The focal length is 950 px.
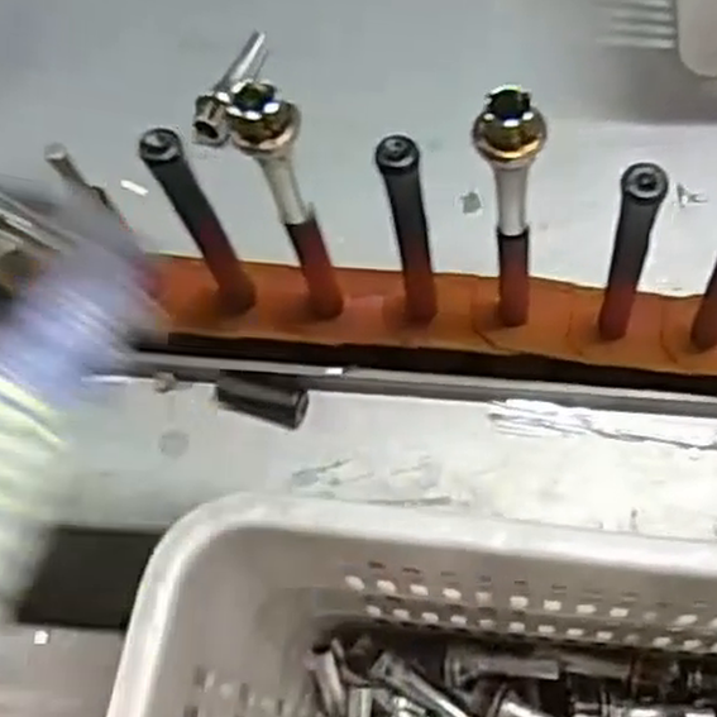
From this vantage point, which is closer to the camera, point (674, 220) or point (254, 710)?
point (254, 710)

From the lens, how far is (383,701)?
22.81 inches

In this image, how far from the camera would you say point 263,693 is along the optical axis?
20.87 inches

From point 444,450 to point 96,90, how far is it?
1.154ft

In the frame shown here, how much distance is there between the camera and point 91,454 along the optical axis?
53.4cm

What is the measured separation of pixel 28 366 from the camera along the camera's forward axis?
30.2 centimetres

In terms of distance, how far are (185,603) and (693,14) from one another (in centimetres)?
46.1

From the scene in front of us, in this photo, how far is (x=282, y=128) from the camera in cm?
38.9

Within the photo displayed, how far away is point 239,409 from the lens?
0.539 meters

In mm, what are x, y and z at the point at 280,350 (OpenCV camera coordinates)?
(-42, -4, 546)

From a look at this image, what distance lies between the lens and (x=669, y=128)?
23.35 inches

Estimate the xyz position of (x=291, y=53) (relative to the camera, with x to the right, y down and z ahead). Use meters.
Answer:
(-0.044, -0.210, 0.682)

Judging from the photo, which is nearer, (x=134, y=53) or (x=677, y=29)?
(x=677, y=29)

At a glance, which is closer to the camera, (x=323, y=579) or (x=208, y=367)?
(x=323, y=579)

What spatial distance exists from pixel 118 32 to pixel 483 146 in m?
0.410

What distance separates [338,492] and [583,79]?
32.0cm

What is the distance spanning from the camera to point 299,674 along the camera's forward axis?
58.4 centimetres

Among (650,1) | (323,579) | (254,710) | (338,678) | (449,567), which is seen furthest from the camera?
(650,1)

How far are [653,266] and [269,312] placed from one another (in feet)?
0.755

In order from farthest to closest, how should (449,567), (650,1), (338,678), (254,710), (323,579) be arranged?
(650,1)
(338,678)
(254,710)
(323,579)
(449,567)

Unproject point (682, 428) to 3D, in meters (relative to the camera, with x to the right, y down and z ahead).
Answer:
(0.176, 0.038, 0.500)

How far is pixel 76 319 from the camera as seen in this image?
310 millimetres

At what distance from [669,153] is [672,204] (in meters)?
0.038
